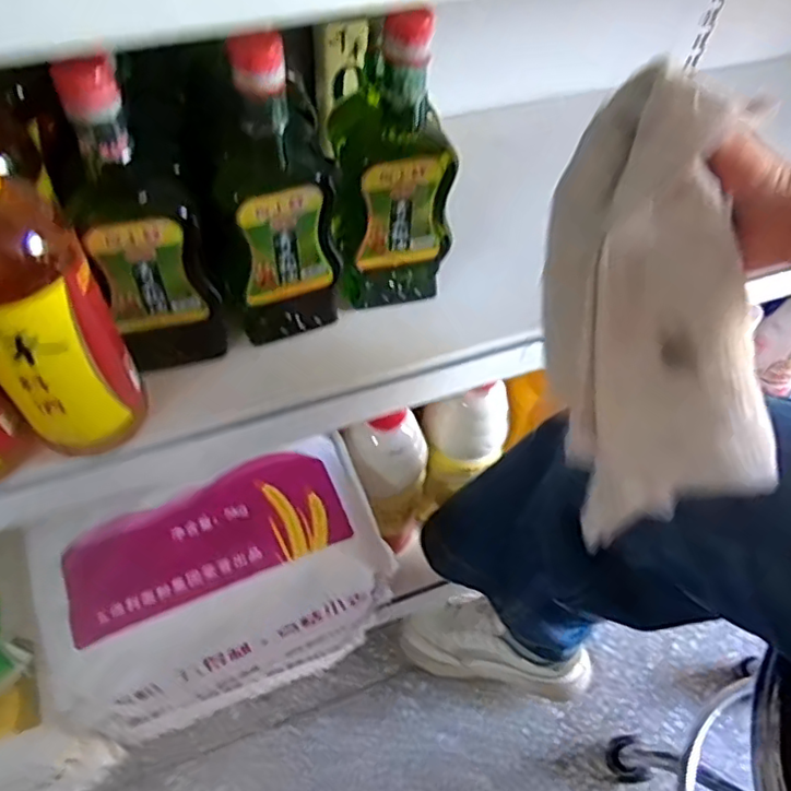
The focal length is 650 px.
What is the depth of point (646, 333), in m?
0.380
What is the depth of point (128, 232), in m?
0.376
